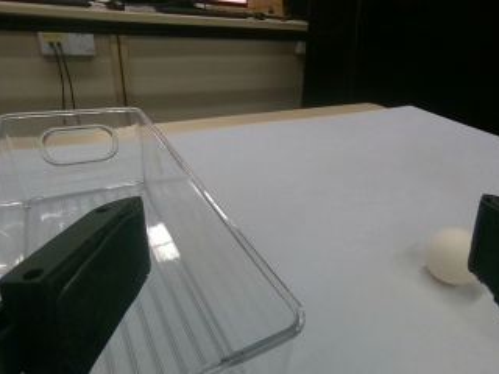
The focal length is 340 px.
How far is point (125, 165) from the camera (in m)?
0.312
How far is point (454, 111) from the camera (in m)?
1.035
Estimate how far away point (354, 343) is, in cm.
19.5
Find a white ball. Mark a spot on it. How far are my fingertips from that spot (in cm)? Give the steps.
Where the fingertips would meet: at (303, 209), depth: about 11.4 cm
White ball: at (449, 242), depth: about 23.0 cm
Ahead = object depth - fingertip depth = 23.0 - 11.4 = 11.6 cm
Right of the fingertips: about 11.0 cm
Down from the fingertips: about 3.0 cm
Straight-line distance = sqrt(ahead^2 + right^2 + down^2) = sqrt(11.6^2 + 11.0^2 + 3.0^2) = 16.3 cm
